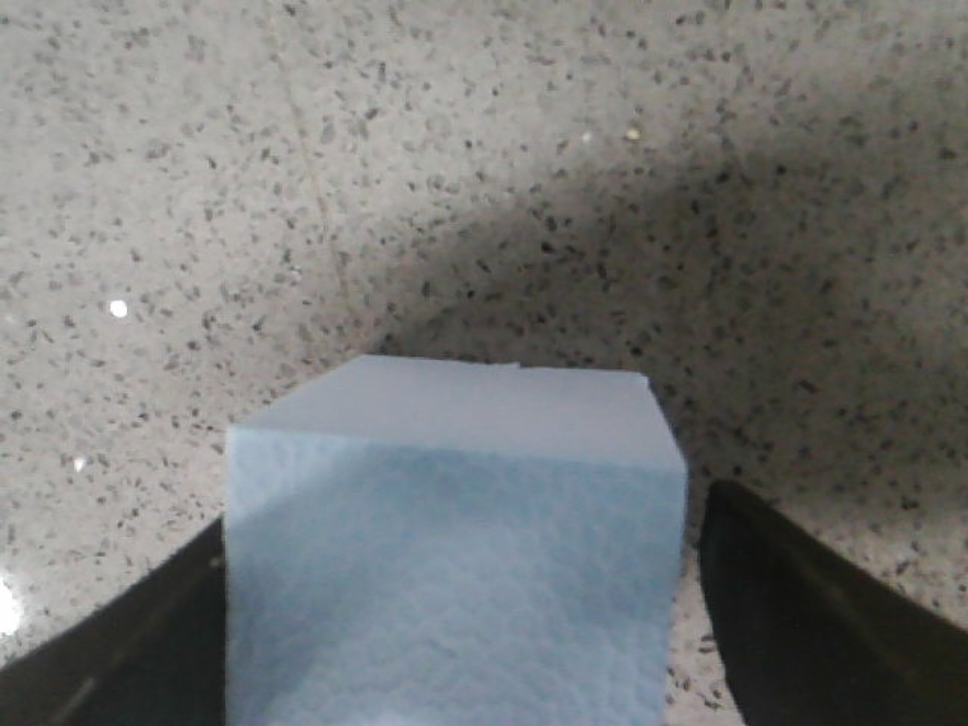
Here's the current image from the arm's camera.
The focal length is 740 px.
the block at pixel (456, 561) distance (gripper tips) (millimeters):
21
